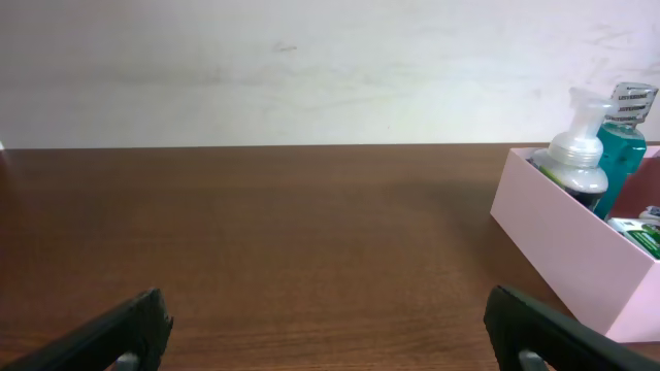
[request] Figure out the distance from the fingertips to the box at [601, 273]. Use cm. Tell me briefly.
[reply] About 28.4 cm.
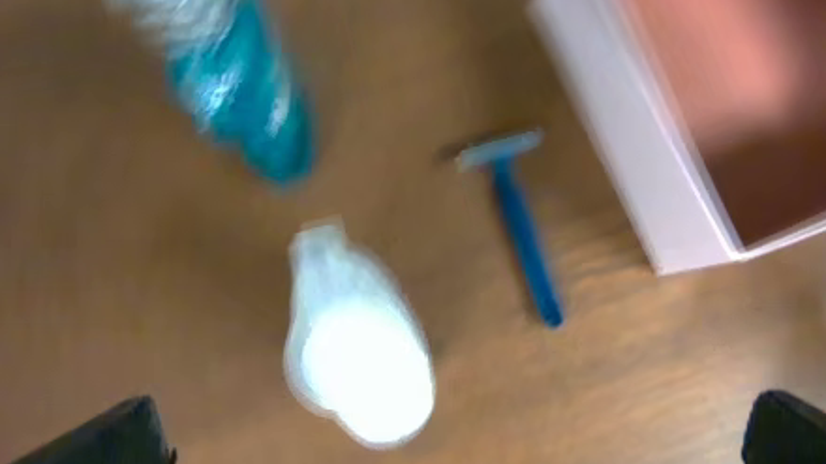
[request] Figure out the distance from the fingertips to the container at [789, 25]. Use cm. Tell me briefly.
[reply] About 40.8 cm.
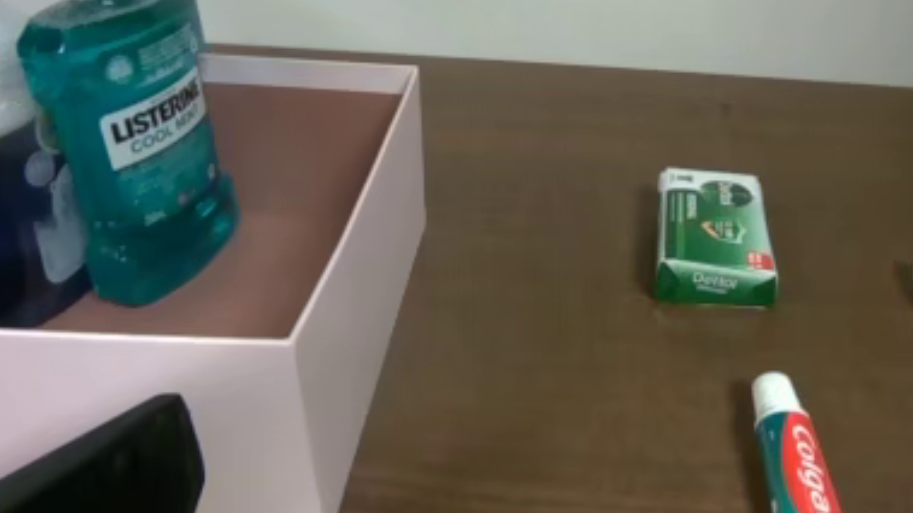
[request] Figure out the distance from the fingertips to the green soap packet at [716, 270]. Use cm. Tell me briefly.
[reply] About 27.9 cm.
